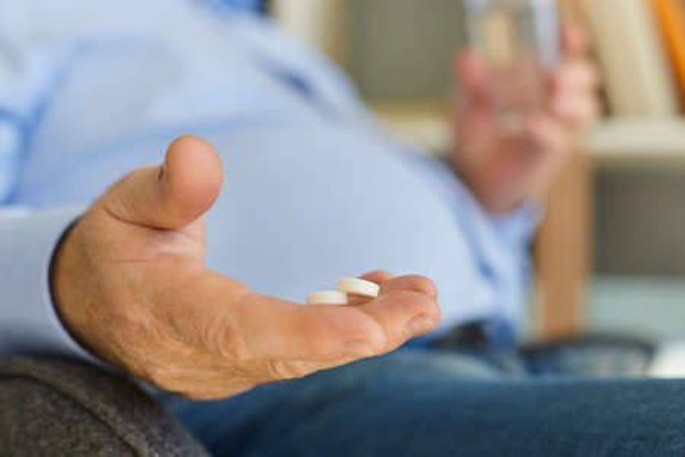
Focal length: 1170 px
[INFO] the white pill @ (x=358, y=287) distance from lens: 36.6 centimeters.
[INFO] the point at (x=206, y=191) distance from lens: 36.9 centimeters.
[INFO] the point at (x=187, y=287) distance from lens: 37.1 centimeters.
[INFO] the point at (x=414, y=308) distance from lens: 35.0 centimeters.
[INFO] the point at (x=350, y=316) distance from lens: 34.1 centimeters.
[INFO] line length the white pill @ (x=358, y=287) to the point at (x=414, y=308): 2.4 centimeters.
